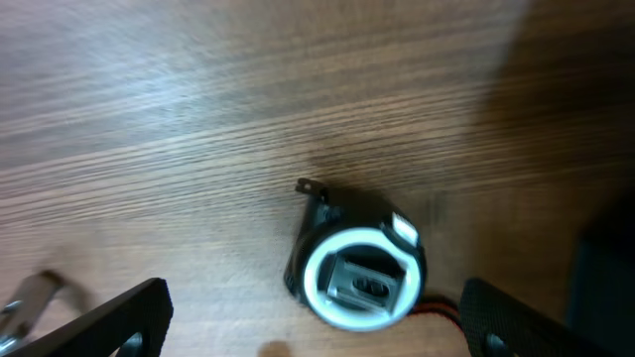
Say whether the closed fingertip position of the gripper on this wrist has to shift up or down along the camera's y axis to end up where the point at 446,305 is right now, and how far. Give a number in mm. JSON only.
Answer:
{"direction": "down", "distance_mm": 33}

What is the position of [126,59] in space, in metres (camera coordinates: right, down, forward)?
(-0.085, -0.054, 0.142)

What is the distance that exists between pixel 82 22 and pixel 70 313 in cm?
15.5

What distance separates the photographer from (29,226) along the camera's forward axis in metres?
0.166

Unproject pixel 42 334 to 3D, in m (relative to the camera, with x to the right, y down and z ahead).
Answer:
(-0.159, 0.090, 0.185)

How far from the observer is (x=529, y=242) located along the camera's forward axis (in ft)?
0.523

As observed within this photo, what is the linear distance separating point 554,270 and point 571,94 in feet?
0.286

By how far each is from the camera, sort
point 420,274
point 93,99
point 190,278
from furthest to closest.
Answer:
point 190,278
point 93,99
point 420,274

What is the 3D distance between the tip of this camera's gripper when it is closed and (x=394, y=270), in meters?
0.044

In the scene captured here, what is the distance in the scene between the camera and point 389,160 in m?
0.151

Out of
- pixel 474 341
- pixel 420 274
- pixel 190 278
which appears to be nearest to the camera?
pixel 474 341

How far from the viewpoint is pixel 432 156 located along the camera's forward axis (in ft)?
0.490

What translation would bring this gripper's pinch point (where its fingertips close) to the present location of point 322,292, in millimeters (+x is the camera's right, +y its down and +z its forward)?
(3, 12, 34)

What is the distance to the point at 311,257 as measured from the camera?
125 millimetres

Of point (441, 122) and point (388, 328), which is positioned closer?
point (441, 122)

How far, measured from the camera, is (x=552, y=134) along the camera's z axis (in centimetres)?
14.5

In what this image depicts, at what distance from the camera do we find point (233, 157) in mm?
153

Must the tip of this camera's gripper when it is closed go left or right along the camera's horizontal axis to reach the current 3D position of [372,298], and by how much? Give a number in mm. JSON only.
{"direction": "right", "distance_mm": 23}

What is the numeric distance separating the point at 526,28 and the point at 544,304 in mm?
138

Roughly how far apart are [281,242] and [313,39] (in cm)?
9.7

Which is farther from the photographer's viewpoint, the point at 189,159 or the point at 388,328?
the point at 388,328

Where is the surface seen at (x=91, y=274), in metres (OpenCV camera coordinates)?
(-0.122, 0.051, 0.173)

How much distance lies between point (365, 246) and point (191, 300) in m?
0.108

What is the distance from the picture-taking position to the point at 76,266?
0.172 metres

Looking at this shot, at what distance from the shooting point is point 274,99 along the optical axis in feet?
0.475

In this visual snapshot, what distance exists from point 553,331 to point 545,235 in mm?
116
